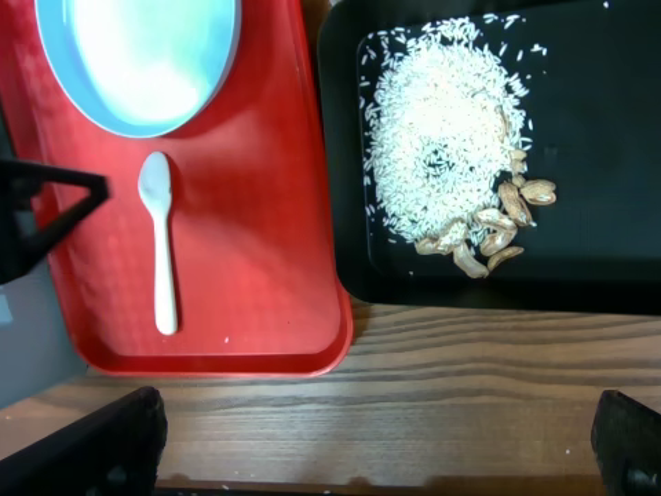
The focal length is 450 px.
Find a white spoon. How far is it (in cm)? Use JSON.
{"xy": [154, 183], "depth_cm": 36.7}
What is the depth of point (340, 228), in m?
0.300
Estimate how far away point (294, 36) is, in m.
0.309
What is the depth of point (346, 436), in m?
0.371
